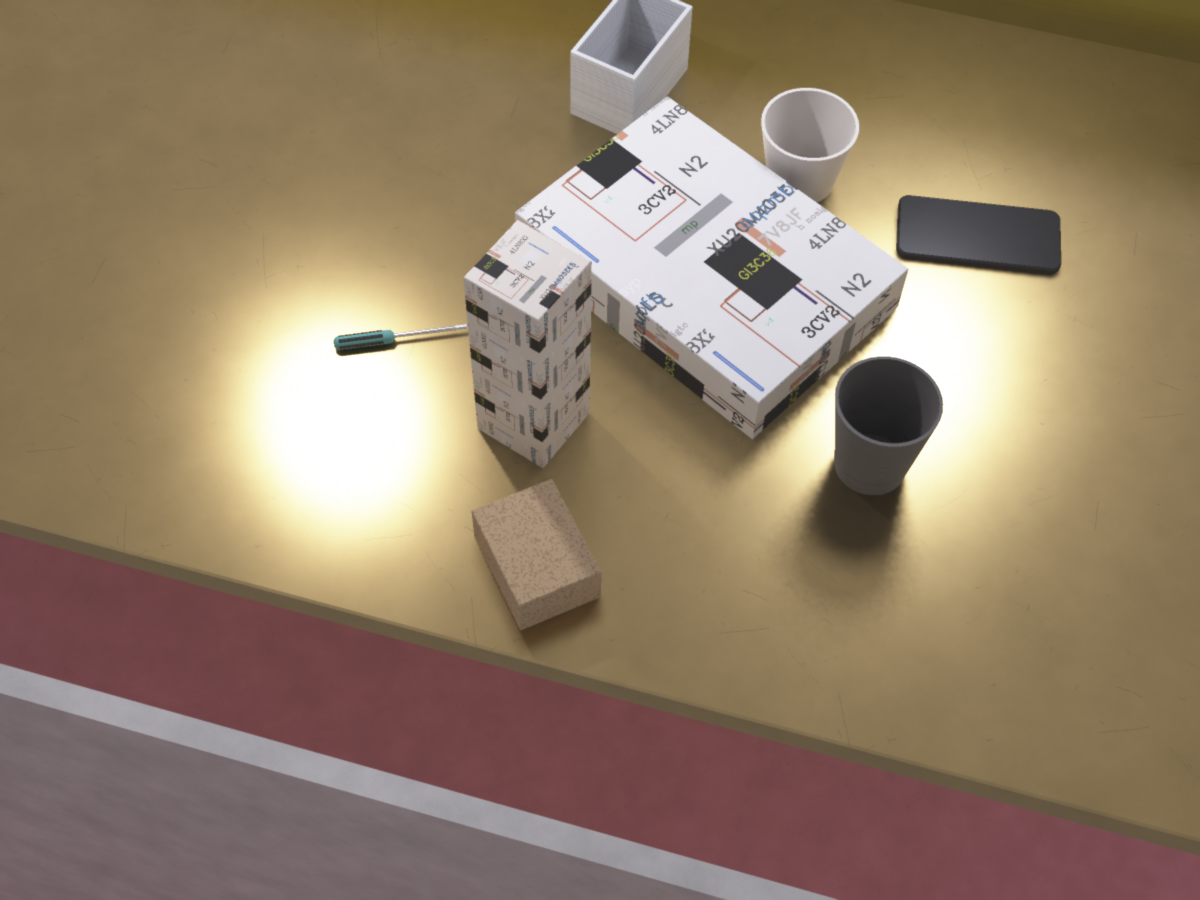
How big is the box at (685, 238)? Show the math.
True size: about 29.7 cm
Endpoints: (585, 159), (838, 360)
Size in the image = sqrt((838 - 585)^2 + (360 - 159)^2) = 323 px
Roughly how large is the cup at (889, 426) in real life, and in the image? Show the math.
True size: about 11.4 cm
Endpoints: (889, 356), (889, 491)
Size in the image = 491 - 356 = 135 px
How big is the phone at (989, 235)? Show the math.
True size: about 15.1 cm
Endpoints: (897, 225), (1060, 243)
Size in the image = sqrt((1060 - 897)^2 + (243 - 225)^2) = 164 px
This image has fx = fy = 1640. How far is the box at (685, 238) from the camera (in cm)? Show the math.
Depth = focal length * true size / size in the image = 1640 * 29.7 / 323 = 150.8 cm
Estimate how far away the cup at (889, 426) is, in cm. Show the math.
Depth = focal length * true size / size in the image = 1640 * 11.4 / 135 = 138.5 cm
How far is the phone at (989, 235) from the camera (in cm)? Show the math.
Depth = focal length * true size / size in the image = 1640 * 15.1 / 164 = 151.0 cm
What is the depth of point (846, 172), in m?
1.568
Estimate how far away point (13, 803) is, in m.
1.374
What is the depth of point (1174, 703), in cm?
128.3
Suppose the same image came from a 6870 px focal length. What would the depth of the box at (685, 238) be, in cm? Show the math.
Depth = focal length * true size / size in the image = 6870 * 29.7 / 323 = 631.7 cm
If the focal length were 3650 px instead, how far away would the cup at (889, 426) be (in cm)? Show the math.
Depth = focal length * true size / size in the image = 3650 * 11.4 / 135 = 308.2 cm
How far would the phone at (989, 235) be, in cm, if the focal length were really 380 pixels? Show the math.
Depth = focal length * true size / size in the image = 380 * 15.1 / 164 = 35.0 cm
